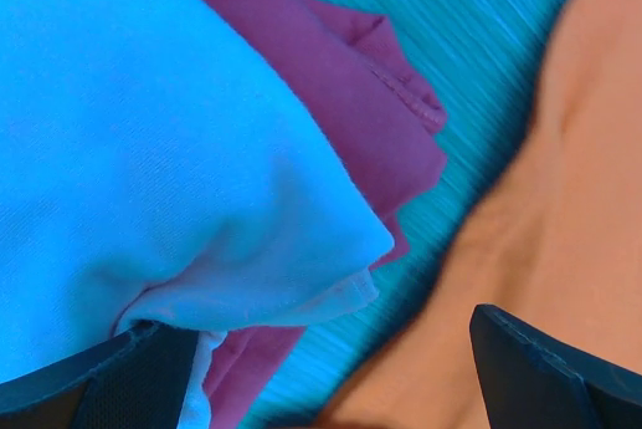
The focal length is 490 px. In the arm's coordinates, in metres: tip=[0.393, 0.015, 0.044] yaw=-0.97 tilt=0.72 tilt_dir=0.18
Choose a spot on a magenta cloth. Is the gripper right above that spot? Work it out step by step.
Magenta cloth: at (338, 56)
Going straight down, the gripper lands at: (336, 313)
Offset right in the image ≈ 0.007 m
Offset up in the image ≈ 0.077 m
Image right, in the arm's axes = (cos(yaw), sin(yaw)) = (cos(-0.97), sin(-0.97)) = (0.565, -0.825)
Image up, in the arm's axes = (-sin(yaw), cos(yaw)) = (0.825, 0.565)
Move = offset right × image right + offset up × image up = 0.007 × (0.565, -0.825) + 0.077 × (0.825, 0.565) = (0.067, 0.038) m
New position = tip + move = (0.393, 0.015) + (0.067, 0.038) = (0.460, 0.053) m
Length of the move = √(0.067² + 0.038²) = 0.077 m
Lined up (within 0.02 m)? 0.077 ≥ 0.02, so no
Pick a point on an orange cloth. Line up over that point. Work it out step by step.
Orange cloth: at (609, 236)
Going straight down, the gripper lands at: (336, 313)
Offset right in the image ≈ 0.141 m
Offset up in the image ≈ 0.010 m
Image right, in the arm's axes = (cos(yaw), sin(yaw)) = (cos(-0.97), sin(-0.97)) = (0.565, -0.825)
Image up, in the arm's axes = (-sin(yaw), cos(yaw)) = (0.825, 0.565)
Move = offset right × image right + offset up × image up = 0.141 × (0.565, -0.825) + 0.010 × (0.825, 0.565) = (0.088, -0.111) m
New position = tip + move = (0.393, 0.015) + (0.088, -0.111) = (0.481, -0.096) m
Length of the move = √(0.088² + (-0.111)²) = 0.142 m
Lined up before the move (within 0.02 m)? 0.142 ≥ 0.02, so no
